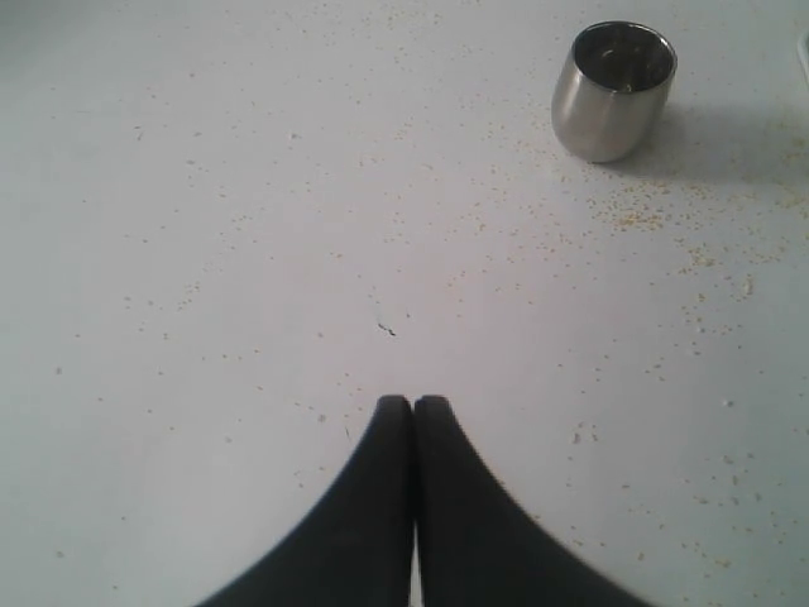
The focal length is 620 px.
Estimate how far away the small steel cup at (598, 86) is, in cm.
40.0
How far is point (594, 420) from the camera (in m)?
0.37
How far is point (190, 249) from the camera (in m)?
0.43
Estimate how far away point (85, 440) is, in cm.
37.1
